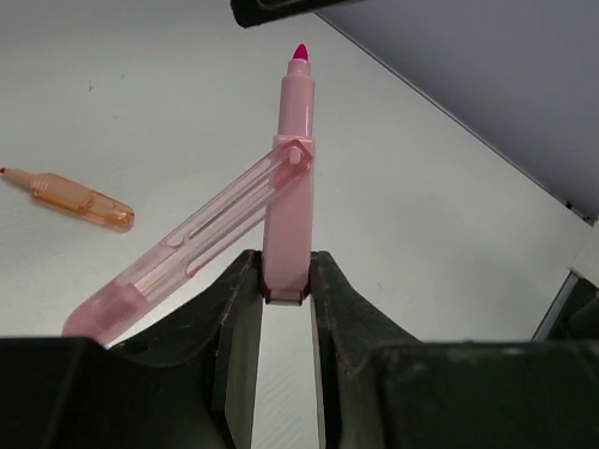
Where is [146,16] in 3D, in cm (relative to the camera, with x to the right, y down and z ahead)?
(-21.0, -28.6, 63.0)

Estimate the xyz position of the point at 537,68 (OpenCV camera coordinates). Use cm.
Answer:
(35.0, -23.0, 67.2)

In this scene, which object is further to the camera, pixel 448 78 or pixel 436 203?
pixel 448 78

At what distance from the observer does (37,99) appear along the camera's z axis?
0.466 meters

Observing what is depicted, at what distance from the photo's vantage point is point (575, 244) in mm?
614

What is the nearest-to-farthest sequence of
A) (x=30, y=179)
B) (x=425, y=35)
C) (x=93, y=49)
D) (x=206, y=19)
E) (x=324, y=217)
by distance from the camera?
1. (x=30, y=179)
2. (x=324, y=217)
3. (x=93, y=49)
4. (x=206, y=19)
5. (x=425, y=35)

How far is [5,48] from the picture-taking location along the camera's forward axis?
0.498m

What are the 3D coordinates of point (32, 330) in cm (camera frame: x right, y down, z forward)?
(-18.4, 7.3, 32.5)

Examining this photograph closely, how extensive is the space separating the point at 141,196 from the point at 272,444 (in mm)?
241

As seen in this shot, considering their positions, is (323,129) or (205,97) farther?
(323,129)

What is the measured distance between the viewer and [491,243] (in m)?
0.557

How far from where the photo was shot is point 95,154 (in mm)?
445

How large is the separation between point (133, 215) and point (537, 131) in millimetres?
608

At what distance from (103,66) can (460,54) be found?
0.535 m

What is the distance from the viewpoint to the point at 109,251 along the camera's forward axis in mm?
384

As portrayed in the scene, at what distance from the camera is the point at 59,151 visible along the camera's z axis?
433 millimetres

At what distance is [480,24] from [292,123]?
2.248 feet

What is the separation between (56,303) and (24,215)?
0.088 metres

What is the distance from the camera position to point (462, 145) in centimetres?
68.5

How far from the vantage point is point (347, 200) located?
1.713 ft

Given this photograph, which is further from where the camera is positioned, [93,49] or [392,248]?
[93,49]

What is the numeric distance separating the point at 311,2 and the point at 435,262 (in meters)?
0.388

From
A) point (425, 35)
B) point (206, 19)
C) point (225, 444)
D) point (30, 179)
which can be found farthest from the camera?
point (425, 35)
